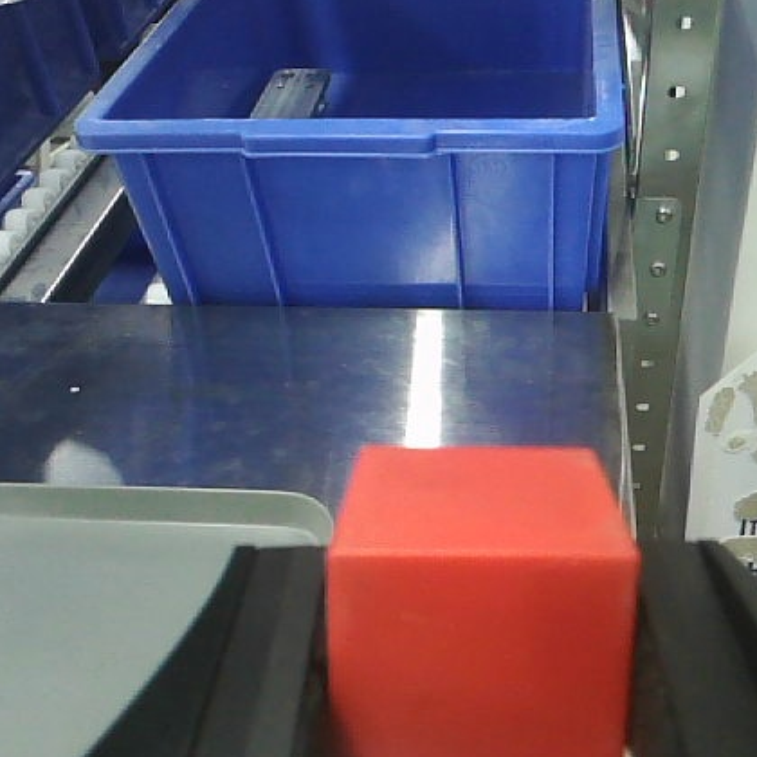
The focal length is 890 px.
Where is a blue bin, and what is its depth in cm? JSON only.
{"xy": [446, 184], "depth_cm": 57.9}
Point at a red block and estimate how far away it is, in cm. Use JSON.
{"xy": [485, 563], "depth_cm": 9.0}
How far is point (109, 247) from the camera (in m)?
0.755
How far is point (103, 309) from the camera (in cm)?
65.1
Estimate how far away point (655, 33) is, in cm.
65.0
